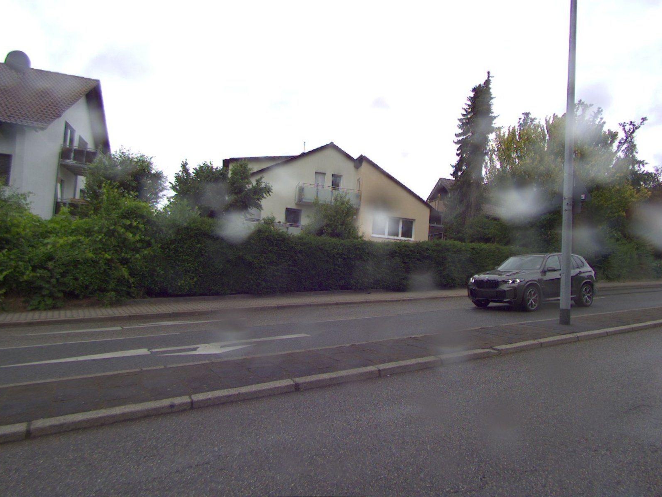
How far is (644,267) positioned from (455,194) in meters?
16.1

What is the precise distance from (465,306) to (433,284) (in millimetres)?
7237

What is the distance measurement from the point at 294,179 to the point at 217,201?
7.20 meters

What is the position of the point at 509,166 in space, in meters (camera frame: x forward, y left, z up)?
(27.47, -11.77, 5.18)

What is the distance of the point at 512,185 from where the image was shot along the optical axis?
29367 mm

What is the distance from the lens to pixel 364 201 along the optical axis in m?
28.9

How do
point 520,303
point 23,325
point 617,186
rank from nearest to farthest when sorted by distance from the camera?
point 23,325, point 520,303, point 617,186

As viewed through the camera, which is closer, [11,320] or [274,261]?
[11,320]

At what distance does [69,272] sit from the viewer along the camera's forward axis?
450 inches

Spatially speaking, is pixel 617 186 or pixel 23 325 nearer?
pixel 23 325

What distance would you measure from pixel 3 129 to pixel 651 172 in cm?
4709

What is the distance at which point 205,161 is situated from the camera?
81.1 ft

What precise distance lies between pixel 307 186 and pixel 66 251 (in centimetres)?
1805

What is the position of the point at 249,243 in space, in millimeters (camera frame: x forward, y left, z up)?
(14675, 2972, 173)

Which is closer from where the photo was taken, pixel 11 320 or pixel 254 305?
pixel 11 320

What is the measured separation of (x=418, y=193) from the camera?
98.2ft

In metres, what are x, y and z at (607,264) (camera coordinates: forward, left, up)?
(29.68, -19.56, -1.06)

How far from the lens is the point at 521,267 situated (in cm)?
1293

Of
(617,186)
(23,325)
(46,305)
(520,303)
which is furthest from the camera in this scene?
(617,186)

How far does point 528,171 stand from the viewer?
26422 mm

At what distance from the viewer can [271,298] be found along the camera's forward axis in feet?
45.8

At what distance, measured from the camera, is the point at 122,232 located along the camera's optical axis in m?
12.5

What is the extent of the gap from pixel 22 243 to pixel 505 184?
2788 centimetres
